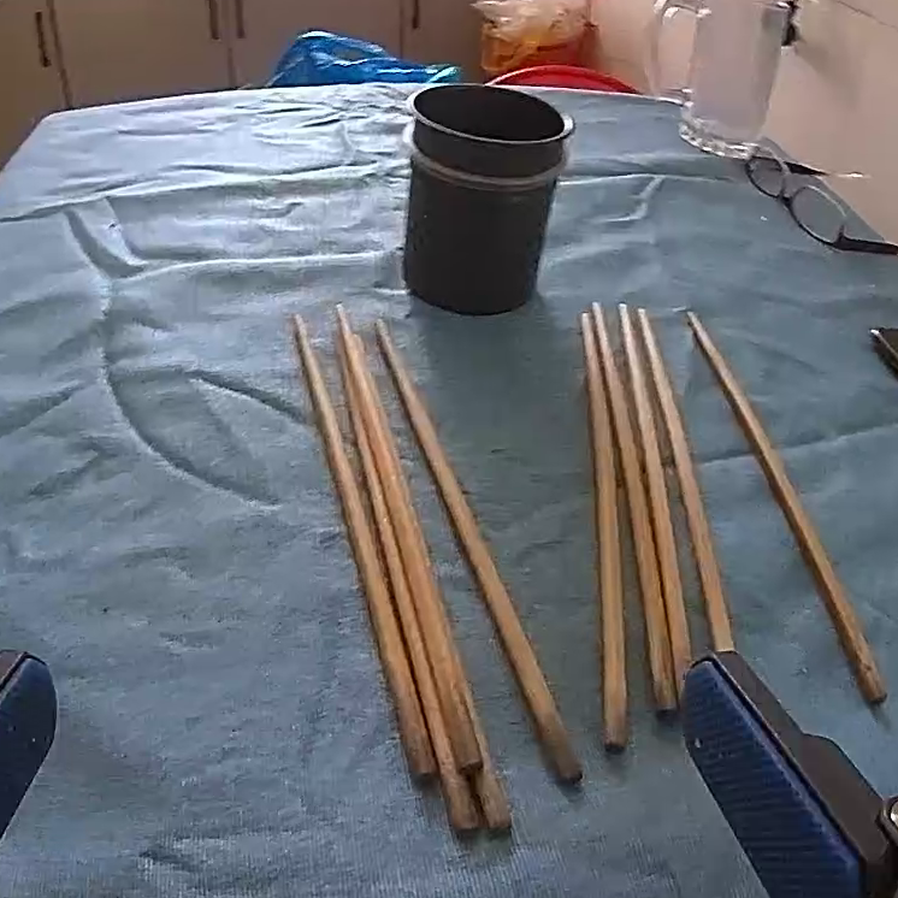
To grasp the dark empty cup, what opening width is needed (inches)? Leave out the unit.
2.7
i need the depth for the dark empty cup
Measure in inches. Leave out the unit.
12.9
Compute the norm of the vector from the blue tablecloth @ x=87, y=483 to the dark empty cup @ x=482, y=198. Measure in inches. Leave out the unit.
8.5
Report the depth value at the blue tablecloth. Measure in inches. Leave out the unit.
11.5
